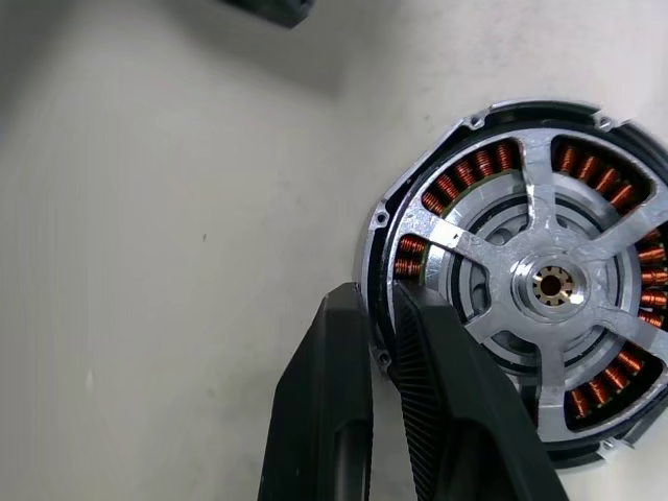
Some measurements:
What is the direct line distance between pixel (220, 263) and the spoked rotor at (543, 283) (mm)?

roughly 86mm

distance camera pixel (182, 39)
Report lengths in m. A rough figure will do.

roughly 0.11m

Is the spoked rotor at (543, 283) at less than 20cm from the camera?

yep

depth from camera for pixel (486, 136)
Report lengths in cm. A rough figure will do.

roughly 11cm

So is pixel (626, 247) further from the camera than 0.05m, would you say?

yep

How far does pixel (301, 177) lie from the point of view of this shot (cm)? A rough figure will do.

roughly 12cm

